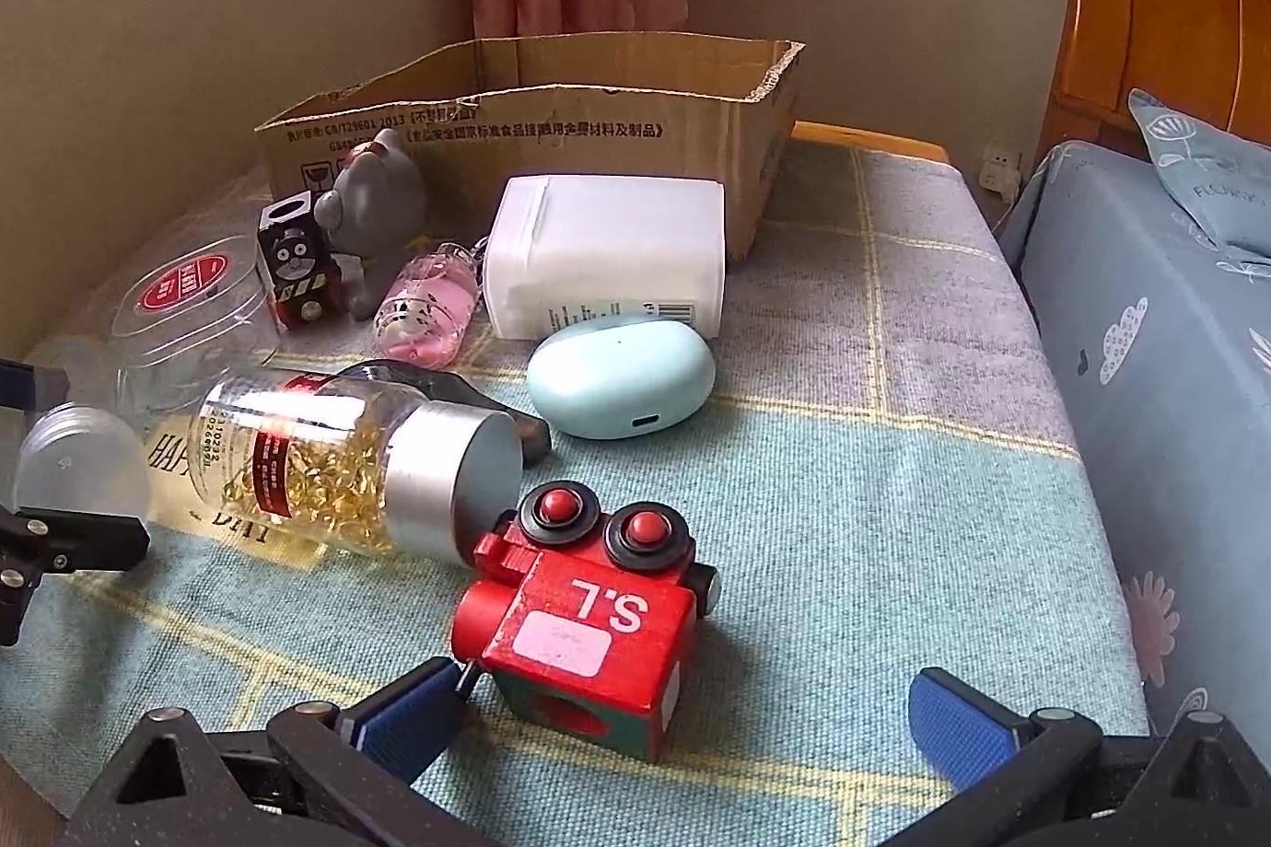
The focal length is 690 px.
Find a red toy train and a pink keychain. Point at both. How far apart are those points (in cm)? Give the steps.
Red toy train: pixel (586, 604), depth ≈ 13.2 cm
Pink keychain: pixel (427, 309), depth ≈ 21.9 cm
Difference across the image ≈ 11.3 cm
Depth difference = 21.9 - 13.2 = 8.7 cm
Straight-line distance = √(difference across the image² + depth difference²) = √(11.3² + 8.7²) = 14.3 cm
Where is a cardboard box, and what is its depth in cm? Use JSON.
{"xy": [678, 106], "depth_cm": 23.1}
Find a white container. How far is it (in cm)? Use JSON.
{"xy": [581, 247], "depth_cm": 21.7}
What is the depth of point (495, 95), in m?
0.235
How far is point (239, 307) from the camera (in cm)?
21.8
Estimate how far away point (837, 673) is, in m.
0.155
